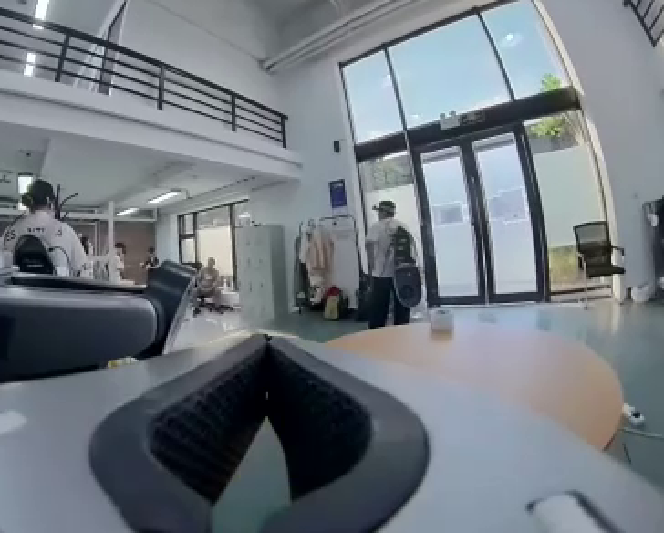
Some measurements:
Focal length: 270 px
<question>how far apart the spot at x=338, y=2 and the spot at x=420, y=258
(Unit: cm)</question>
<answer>Approximately 420.9 cm.</answer>
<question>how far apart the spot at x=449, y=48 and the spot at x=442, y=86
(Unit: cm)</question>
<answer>Approximately 65.2 cm.</answer>
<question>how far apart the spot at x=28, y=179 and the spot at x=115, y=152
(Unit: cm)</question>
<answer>Approximately 152.2 cm.</answer>
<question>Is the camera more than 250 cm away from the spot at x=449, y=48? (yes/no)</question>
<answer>yes</answer>
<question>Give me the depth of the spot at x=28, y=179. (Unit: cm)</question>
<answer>Somewhere near 212.0 cm.</answer>
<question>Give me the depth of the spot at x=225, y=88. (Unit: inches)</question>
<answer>The camera is 130.9 in from the spot at x=225, y=88.</answer>
